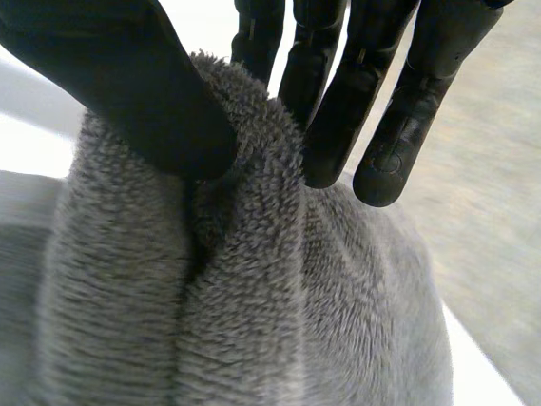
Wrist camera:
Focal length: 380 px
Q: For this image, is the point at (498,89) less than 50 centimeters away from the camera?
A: no
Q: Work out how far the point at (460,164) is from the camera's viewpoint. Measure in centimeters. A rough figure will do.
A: 64 centimeters
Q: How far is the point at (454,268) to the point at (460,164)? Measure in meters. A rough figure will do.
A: 0.17 meters
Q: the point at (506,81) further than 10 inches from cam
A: yes
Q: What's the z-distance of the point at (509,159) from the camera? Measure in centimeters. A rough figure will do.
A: 59 centimeters
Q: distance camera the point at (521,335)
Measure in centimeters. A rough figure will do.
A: 53 centimeters
